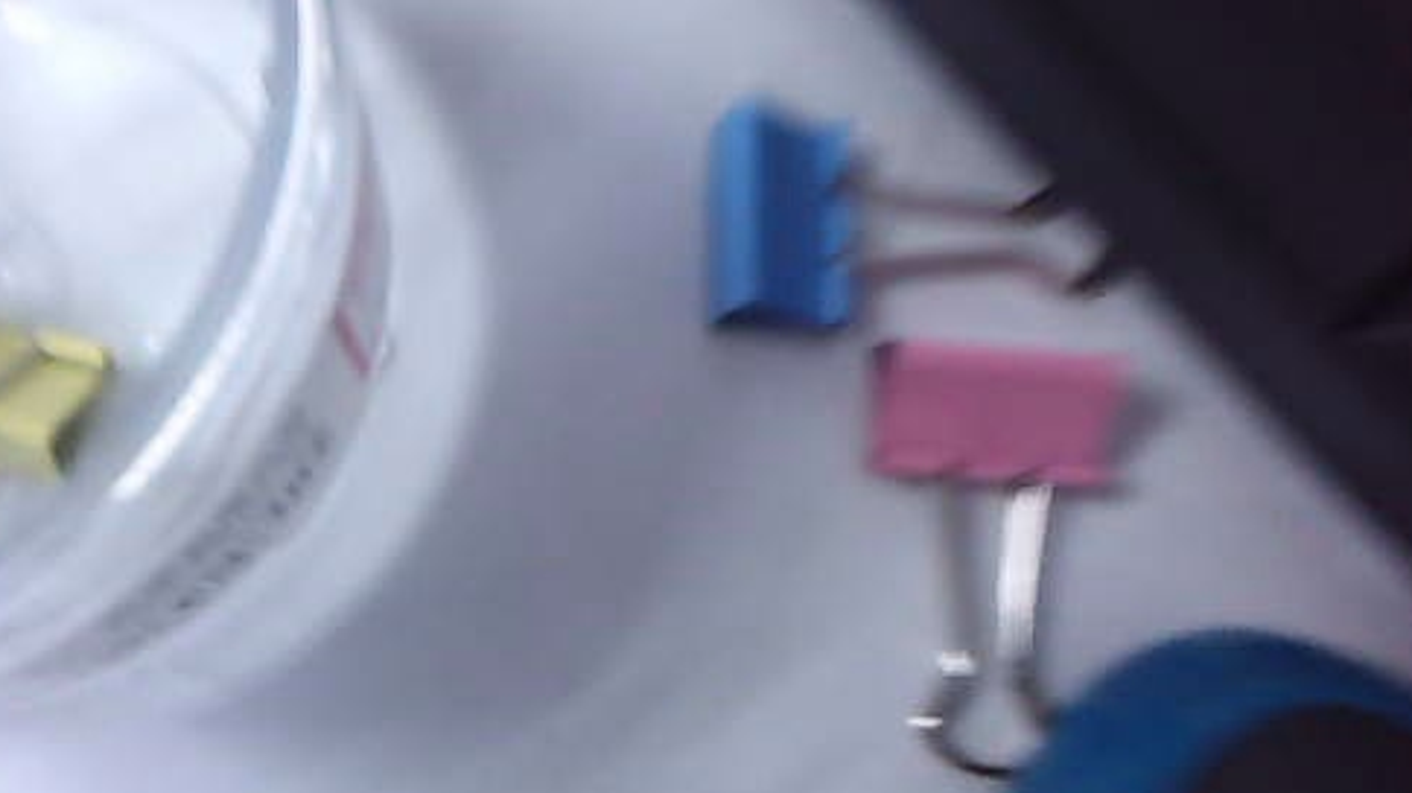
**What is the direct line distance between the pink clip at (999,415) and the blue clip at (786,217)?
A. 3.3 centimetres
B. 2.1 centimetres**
A

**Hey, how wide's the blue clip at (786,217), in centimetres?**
1.8 centimetres

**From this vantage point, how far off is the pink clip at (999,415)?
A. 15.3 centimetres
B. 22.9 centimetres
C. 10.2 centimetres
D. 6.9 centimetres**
A

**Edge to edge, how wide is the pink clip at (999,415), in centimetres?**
1.6 centimetres

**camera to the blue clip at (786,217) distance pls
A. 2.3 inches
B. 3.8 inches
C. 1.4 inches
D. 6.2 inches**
D

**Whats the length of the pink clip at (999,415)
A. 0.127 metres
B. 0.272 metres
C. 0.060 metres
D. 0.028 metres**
D

